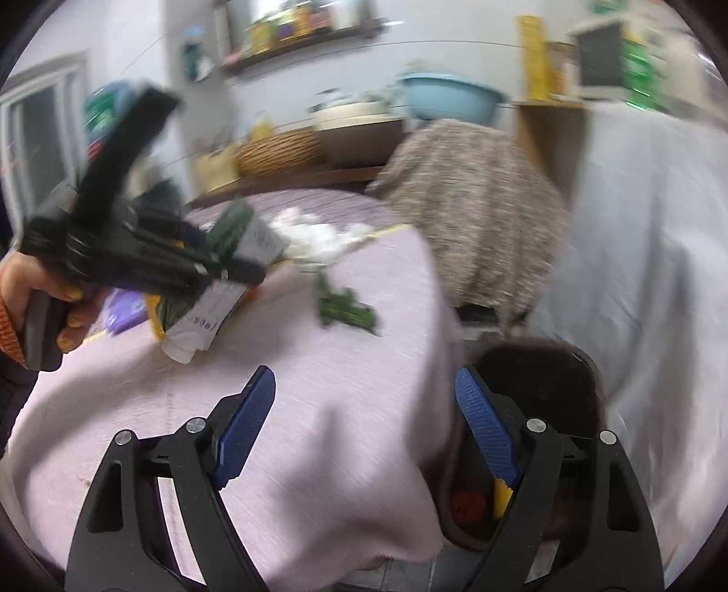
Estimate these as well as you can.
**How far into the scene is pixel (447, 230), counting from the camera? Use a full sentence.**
Seen from the camera, pixel (447, 230) lies at a depth of 76.6 cm.

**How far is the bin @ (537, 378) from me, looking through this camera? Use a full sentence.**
Relative to the camera, the bin @ (537, 378) sits at a depth of 38.1 cm.

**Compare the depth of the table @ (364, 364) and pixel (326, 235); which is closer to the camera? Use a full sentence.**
In the depth comparison of the table @ (364, 364) and pixel (326, 235), the closer one is the table @ (364, 364).

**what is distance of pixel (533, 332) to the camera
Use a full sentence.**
The picture puts pixel (533, 332) at a depth of 66.9 cm.

